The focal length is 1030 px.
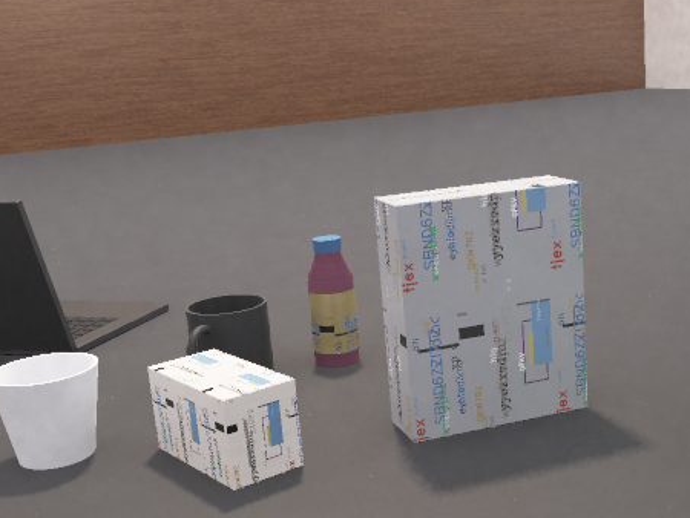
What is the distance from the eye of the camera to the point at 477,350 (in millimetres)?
854

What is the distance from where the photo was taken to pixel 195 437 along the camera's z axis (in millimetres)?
831

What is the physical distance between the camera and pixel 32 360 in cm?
92.7

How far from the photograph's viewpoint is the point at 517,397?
0.872 meters

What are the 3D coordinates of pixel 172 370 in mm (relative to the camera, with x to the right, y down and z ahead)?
(-144, 93, 865)

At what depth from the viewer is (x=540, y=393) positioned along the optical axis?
0.878 m

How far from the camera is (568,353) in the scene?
87.9 cm

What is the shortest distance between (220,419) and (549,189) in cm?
32.7

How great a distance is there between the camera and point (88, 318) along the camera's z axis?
1.335 m

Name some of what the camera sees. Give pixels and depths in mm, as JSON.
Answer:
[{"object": "box", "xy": [482, 304], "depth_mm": 847}, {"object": "bottle", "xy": [333, 305], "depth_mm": 1062}]

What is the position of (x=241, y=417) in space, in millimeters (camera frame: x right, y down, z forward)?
(-79, 122, 789)

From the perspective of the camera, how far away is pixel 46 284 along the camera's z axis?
1.161m

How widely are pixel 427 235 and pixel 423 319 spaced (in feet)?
0.228
